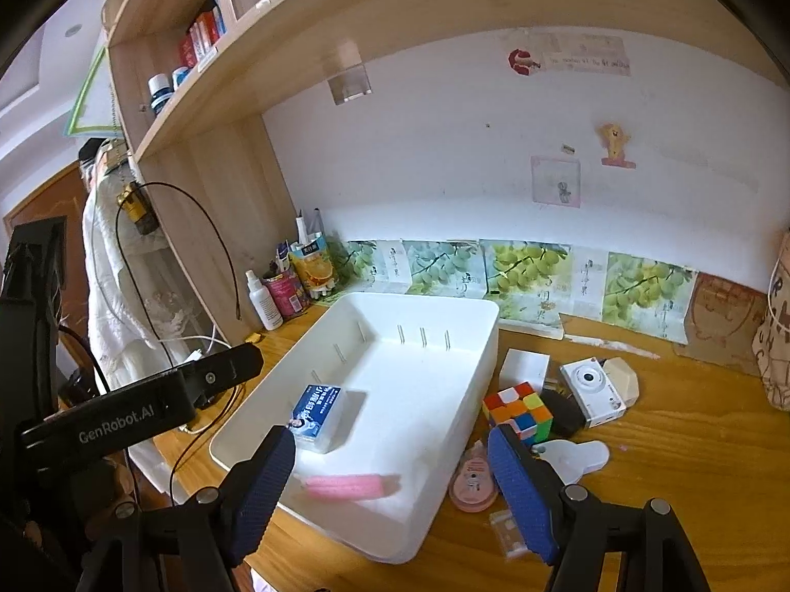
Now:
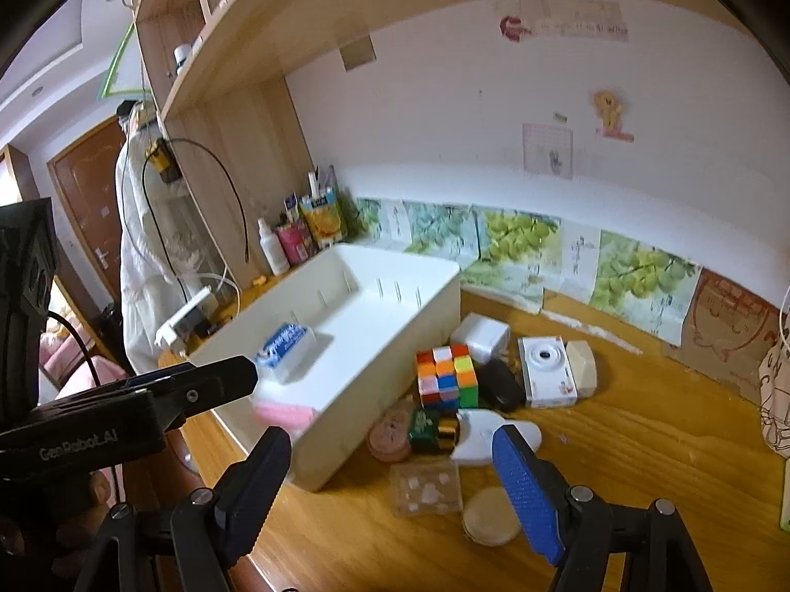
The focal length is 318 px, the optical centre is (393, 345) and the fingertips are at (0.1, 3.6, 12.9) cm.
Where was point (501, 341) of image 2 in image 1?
[547, 371]
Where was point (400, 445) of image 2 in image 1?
[489, 492]
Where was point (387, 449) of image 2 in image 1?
[477, 500]
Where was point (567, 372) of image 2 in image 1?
[611, 388]
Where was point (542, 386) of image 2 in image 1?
[595, 406]
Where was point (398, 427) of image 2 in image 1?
[480, 475]
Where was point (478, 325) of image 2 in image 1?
[522, 360]
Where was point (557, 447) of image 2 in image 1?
[621, 456]
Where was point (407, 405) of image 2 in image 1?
[479, 452]
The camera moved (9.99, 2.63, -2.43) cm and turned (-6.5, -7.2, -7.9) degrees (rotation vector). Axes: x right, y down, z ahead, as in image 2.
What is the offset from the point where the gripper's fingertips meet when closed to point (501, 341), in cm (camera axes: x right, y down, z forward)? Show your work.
Match in image 1: (547, 371)
Lens distortion: too large to triangulate
Depth by eye ~ 35.1 cm
Right of the camera ~ 12.5 cm
Down from the camera ~ -0.5 cm
From the fingertips = (right, down, depth) - fingertips = (12.5, -0.5, 35.1) - (0.1, 3.6, 12.9) = (12.4, -4.1, 22.2) cm
Between the fingers? no
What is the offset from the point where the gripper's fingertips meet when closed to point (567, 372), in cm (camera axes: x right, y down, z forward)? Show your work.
Match in image 1: (611, 388)
Lens distortion: too large to triangulate
Depth by eye ~ 30.1 cm
Right of the camera ~ 18.6 cm
Down from the camera ~ 2.9 cm
From the fingertips = (right, down, depth) - fingertips = (18.6, 2.9, 30.1) - (0.1, 3.6, 12.9) = (18.5, -0.7, 17.2) cm
Between the fingers? no
